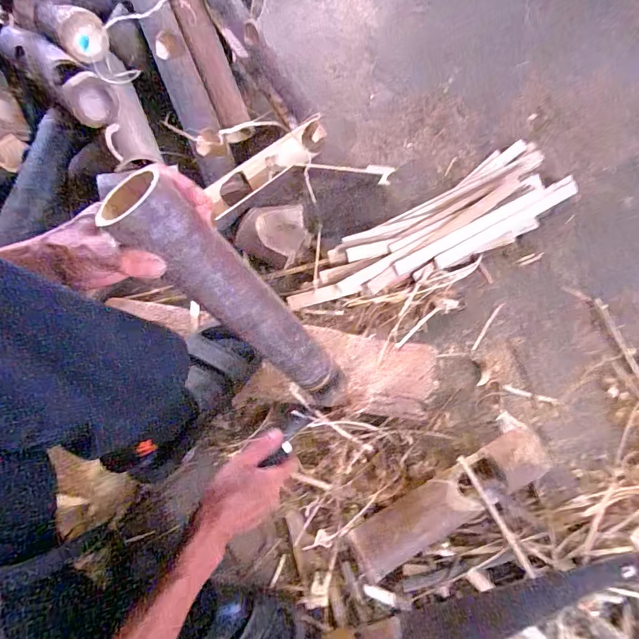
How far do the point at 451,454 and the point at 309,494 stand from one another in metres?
0.225

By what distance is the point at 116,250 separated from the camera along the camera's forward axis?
303 millimetres

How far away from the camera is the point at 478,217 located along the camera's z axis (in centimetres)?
71.5

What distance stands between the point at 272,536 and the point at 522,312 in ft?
1.792

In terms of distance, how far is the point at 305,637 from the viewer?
20.82 inches

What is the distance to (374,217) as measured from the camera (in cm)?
77.6

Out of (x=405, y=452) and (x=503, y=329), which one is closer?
(x=405, y=452)

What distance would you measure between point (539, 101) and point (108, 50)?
84.9cm

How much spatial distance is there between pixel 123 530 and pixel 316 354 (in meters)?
0.274

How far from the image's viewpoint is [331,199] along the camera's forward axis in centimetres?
75.4

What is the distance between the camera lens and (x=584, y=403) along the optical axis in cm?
65.5

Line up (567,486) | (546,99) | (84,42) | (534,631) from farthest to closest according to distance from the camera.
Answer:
1. (546,99)
2. (84,42)
3. (567,486)
4. (534,631)

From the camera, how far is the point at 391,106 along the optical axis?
32.74 inches

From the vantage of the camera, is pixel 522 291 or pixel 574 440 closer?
pixel 574 440

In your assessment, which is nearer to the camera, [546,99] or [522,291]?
[522,291]

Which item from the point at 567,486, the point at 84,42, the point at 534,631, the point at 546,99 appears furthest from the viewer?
the point at 546,99

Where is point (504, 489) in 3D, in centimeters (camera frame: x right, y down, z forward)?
(26.7, 24.6, 58.0)

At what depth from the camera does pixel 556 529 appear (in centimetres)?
58.7

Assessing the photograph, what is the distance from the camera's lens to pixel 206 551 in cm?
40.6

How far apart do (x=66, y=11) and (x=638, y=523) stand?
1212mm

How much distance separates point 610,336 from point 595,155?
1.245 feet

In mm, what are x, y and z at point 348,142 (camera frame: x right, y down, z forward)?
(59, -352, 800)

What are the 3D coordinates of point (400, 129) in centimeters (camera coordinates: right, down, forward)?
(16.6, -38.7, 81.6)
